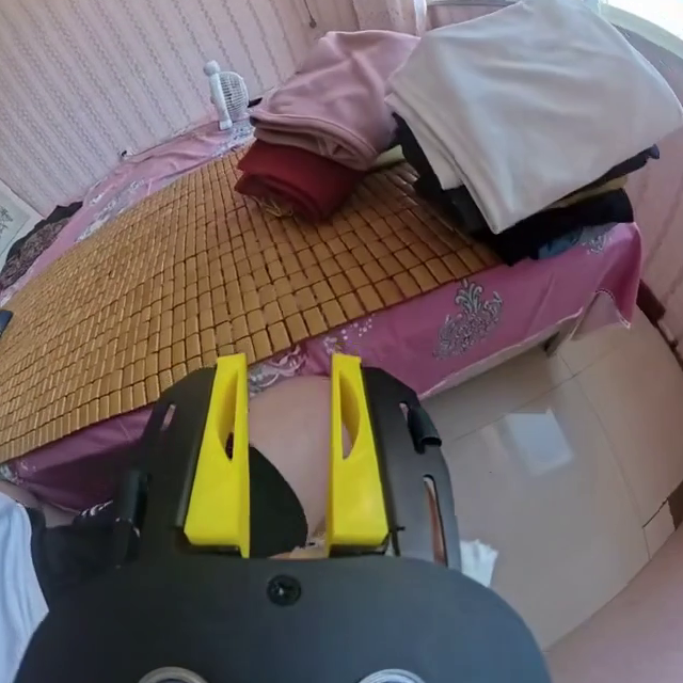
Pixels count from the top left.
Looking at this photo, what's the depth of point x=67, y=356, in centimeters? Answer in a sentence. In this image, the depth of point x=67, y=356 is roughly 41.8 centimeters.
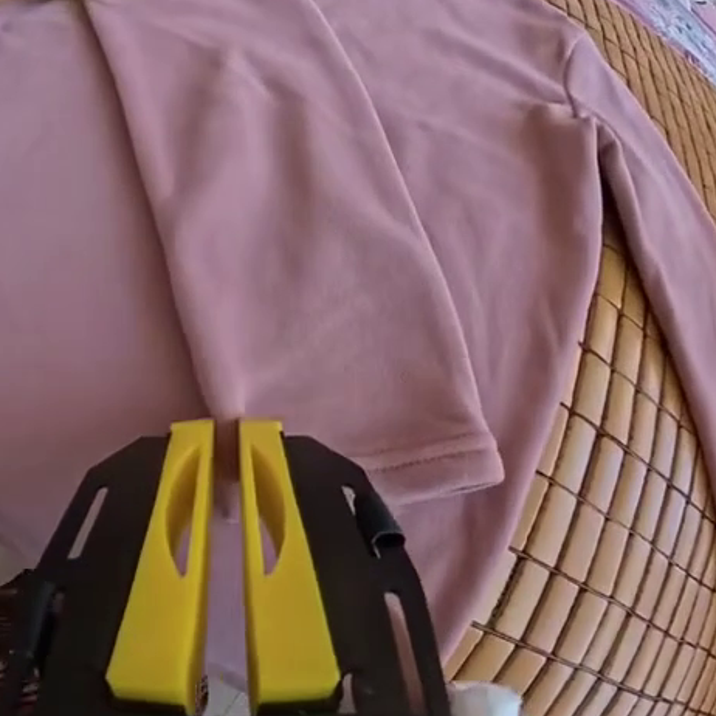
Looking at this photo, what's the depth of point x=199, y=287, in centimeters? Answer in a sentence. In this image, the depth of point x=199, y=287 is roughly 18.0 centimeters.
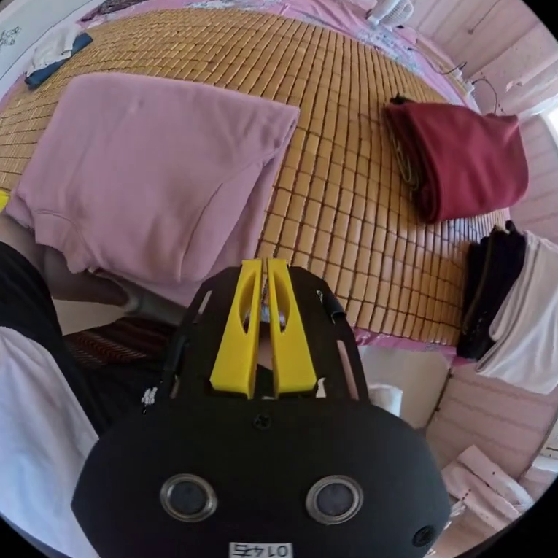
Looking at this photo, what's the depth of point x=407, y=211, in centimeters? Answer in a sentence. In this image, the depth of point x=407, y=211 is roughly 31.8 centimeters.
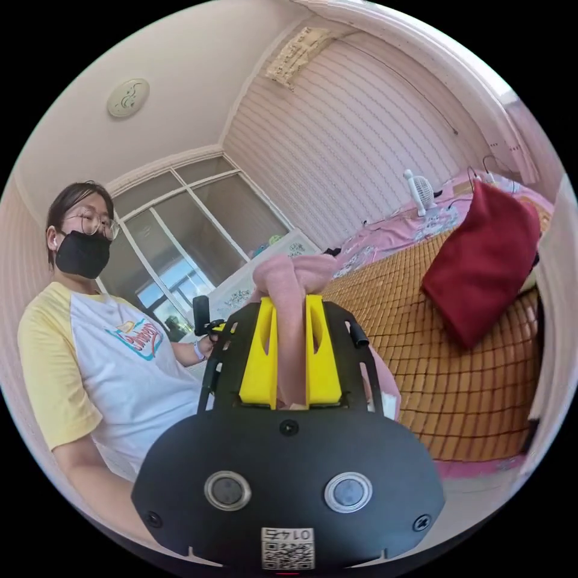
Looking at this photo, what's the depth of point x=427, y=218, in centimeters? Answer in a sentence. In this image, the depth of point x=427, y=218 is roughly 76.6 centimeters.
